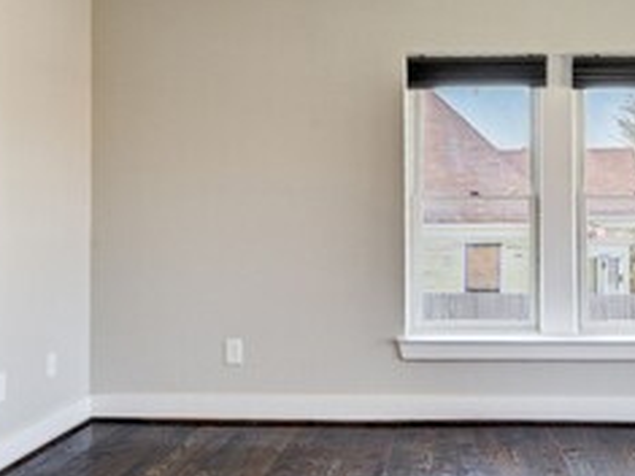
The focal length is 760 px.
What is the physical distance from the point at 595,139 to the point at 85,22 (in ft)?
8.92

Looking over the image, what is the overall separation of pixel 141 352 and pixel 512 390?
1.92 m

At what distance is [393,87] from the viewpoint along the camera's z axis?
12.6ft

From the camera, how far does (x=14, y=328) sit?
11.9 ft

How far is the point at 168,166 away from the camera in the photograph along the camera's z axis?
4088 mm

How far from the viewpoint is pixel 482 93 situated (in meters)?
3.88

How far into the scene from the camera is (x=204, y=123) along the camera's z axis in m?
4.04

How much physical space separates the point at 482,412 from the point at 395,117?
1574 mm

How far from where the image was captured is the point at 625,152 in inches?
148

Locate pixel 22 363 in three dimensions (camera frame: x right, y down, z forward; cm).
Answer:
(-128, 54, 371)

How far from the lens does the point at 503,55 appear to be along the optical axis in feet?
12.3

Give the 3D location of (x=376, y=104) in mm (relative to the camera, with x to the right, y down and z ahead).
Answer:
(327, -699, 3871)

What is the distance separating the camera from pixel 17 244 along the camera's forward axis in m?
3.62

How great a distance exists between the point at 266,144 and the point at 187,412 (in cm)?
144

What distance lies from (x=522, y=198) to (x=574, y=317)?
67cm

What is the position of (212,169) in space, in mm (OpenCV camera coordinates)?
(-514, -372, 4051)

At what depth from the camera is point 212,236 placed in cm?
407

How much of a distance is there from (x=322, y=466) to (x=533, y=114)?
201cm
